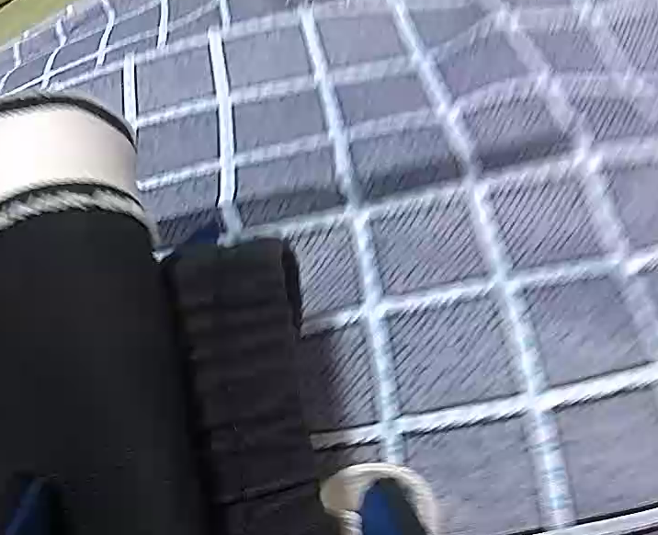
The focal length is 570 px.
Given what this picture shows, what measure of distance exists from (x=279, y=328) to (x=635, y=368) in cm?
10.3

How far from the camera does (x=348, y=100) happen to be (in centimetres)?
22.2

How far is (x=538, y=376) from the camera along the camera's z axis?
0.498 feet

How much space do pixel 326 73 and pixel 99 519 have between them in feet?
0.639

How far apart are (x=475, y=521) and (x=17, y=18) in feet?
1.788

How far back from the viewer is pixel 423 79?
0.721 ft

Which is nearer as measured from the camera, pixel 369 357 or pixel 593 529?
pixel 593 529

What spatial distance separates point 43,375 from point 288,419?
5.7cm

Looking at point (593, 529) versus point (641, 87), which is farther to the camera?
point (641, 87)

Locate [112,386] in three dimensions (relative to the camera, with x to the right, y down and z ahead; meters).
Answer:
(-0.047, 0.026, 0.115)

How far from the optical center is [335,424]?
0.156 metres

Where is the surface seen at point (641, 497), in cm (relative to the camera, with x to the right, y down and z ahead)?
(8.6, 5.5, 12.5)

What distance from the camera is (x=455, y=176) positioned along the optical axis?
19.7 cm

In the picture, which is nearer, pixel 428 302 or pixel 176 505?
pixel 176 505

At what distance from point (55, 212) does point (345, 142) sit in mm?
112

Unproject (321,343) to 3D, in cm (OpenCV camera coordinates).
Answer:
(-0.2, 2.3, 17.3)

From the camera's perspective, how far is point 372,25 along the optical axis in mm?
247

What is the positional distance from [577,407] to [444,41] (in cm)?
15.8

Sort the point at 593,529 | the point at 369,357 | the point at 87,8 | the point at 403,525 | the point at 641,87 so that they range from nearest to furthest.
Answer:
1. the point at 403,525
2. the point at 593,529
3. the point at 369,357
4. the point at 641,87
5. the point at 87,8

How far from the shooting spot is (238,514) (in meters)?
0.108

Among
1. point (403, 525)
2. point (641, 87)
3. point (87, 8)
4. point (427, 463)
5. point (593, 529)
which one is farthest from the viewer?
point (87, 8)

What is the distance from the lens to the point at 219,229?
0.203 meters

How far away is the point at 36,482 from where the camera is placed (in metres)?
0.100
